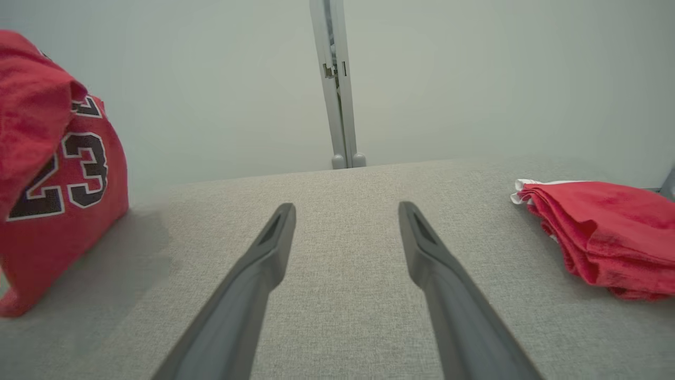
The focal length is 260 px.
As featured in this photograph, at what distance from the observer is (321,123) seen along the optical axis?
2.532 feet

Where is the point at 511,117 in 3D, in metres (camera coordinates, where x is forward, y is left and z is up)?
(0.706, -0.482, 0.197)

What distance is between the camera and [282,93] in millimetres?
732

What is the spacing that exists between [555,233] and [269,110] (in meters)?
0.712

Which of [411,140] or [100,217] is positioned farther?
[411,140]

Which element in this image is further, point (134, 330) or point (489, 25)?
point (489, 25)

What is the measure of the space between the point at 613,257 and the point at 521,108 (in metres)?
0.626

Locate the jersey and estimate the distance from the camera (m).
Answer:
(606, 232), 0.196 m

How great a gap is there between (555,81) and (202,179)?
3.580ft

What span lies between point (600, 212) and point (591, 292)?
0.080 m

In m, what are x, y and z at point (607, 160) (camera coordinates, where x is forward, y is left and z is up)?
(0.735, -0.802, 0.085)

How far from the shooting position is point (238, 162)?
2.835ft

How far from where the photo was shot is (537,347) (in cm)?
19.0

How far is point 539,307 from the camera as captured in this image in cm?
21.4

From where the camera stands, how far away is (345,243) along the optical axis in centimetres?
30.0

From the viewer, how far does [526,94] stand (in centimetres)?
66.9

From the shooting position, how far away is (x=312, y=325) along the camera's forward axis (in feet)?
0.740

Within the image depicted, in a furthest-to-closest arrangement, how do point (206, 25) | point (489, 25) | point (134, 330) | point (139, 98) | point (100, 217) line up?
point (139, 98) → point (206, 25) → point (489, 25) → point (100, 217) → point (134, 330)
